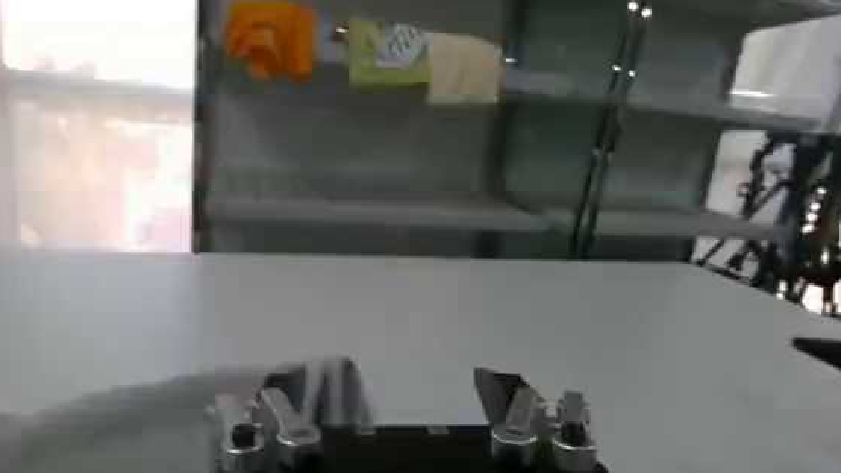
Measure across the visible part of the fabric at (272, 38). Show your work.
True size: about 18.3 cm
Edge pixels: (226, 38), (314, 38)
Apparent size = 314 - 226 = 88 px
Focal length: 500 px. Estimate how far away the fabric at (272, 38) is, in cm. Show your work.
Distance from the camera = focal length * true size / apparent size = 500 * 18.3 / 88 = 104.0 cm
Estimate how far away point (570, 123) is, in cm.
152.4
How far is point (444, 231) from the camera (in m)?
1.680
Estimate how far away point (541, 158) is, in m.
1.577
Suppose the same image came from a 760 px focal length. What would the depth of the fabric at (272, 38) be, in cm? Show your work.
Distance from the camera = focal length * true size / apparent size = 760 * 18.3 / 88 = 158.0 cm
